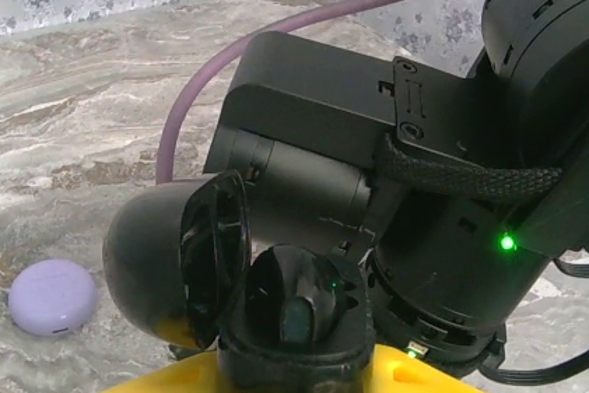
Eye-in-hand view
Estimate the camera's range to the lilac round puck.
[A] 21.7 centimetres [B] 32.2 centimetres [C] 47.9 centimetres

B

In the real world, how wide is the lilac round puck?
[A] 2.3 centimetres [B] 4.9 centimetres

B

